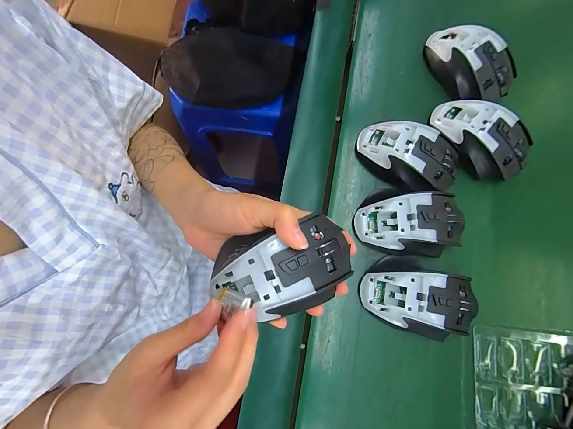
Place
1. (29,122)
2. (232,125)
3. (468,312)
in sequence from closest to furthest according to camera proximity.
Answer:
(29,122)
(468,312)
(232,125)

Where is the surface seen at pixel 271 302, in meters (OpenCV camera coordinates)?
(-0.011, 0.063, 0.191)

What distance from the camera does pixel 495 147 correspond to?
294 mm

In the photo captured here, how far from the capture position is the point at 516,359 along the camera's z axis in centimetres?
28.0

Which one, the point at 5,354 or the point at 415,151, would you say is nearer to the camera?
the point at 5,354

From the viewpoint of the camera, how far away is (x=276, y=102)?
55.0 centimetres

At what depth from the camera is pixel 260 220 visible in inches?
7.51

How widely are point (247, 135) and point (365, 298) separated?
489 mm

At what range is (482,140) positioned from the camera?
29.5 centimetres

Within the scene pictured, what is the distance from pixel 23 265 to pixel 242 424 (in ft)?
0.79

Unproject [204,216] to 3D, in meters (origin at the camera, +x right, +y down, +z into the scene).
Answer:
(-0.063, 0.001, 0.204)

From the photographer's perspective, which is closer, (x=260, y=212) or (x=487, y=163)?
(x=260, y=212)

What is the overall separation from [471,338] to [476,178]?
18.0cm

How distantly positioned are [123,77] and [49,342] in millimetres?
256

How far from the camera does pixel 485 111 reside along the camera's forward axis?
0.994ft

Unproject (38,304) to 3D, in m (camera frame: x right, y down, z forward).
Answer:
(-0.197, 0.072, 0.210)

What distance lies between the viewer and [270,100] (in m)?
0.55

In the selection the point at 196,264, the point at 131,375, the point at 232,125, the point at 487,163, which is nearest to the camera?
the point at 131,375

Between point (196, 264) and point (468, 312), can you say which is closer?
point (468, 312)

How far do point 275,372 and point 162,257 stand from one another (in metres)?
0.18

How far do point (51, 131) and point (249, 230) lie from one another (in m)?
0.17

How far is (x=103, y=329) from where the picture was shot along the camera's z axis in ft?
0.83

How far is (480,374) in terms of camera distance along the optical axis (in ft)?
0.90
